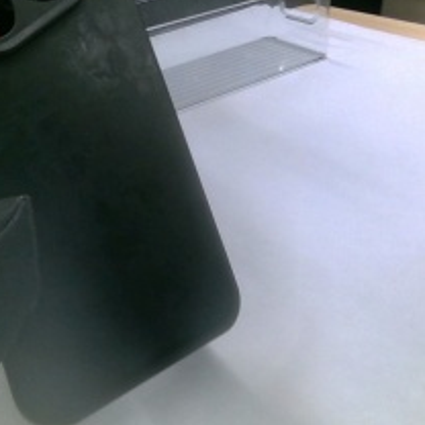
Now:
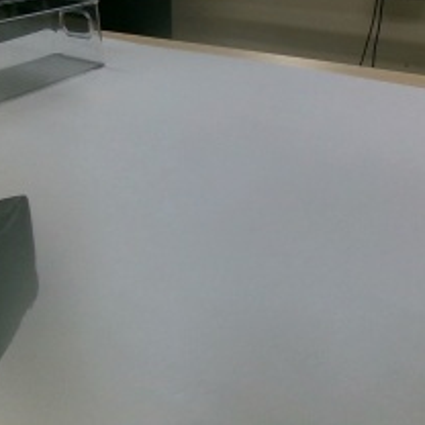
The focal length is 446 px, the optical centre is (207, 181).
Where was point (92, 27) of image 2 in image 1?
[319, 9]
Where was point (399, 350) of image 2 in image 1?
out of view
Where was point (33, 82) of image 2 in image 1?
[245, 75]
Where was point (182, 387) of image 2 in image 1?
out of view
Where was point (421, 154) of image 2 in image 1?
out of view
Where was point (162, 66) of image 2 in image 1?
[399, 62]
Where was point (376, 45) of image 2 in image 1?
out of view
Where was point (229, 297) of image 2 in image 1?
out of view
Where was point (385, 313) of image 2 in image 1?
out of view
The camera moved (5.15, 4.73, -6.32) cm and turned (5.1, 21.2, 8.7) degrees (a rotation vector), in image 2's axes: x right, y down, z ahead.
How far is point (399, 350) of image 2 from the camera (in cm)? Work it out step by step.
In image 1: out of view, so can't triangulate
Depth by eye ~ 17.3 cm
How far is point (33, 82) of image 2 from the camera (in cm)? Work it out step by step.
In image 1: (245, 75)
Lens distortion: small
With the camera's turn undone = (245, 75) rotated by (-5.1, -21.2, -8.7) degrees = (63, 121)
Shift in y = 121 - 82 = 39 px
Pixels from centre = 121 - 181 = -60 px
Depth = (focal length * move down - pixels from centre * move ahead) / shift = (446 * 4.73 - (-60) * (-6.32)) / 39 = (2109.58 - 379.2) / 39 = 1730.38 / 39 = 44.4 cm
